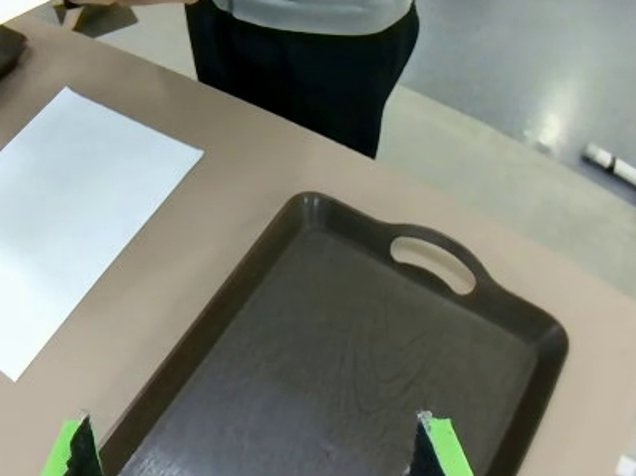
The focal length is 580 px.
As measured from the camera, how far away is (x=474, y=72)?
2.02 metres

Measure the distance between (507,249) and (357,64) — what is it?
14.16 inches

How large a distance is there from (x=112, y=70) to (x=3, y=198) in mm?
210

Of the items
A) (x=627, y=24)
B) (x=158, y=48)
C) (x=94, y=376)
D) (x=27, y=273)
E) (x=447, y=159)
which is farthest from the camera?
(x=627, y=24)

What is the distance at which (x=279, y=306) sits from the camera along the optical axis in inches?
19.61

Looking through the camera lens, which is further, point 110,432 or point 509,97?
point 509,97

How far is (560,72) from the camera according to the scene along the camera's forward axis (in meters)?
2.08

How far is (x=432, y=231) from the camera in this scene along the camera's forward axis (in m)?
0.51

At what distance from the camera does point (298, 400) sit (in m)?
0.46

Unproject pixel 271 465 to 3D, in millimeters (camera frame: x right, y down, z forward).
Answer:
(-34, 178, 426)

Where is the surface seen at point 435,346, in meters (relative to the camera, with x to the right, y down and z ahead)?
(0.103, 0.093, 0.487)

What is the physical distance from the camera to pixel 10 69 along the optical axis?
0.64m

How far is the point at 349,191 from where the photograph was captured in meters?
0.57

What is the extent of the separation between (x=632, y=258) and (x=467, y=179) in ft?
1.96

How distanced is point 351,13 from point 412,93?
1.31 meters

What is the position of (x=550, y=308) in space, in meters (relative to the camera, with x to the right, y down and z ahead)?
(0.224, 0.065, 0.520)

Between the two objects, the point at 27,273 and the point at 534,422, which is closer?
the point at 534,422

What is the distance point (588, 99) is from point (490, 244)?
70.46 inches

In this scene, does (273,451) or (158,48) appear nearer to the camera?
(273,451)

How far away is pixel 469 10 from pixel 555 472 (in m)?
2.17

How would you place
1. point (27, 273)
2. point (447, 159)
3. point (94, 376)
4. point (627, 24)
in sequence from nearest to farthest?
point (94, 376) < point (27, 273) < point (447, 159) < point (627, 24)

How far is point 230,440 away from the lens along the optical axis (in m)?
0.43

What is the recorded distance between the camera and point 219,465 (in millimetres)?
423
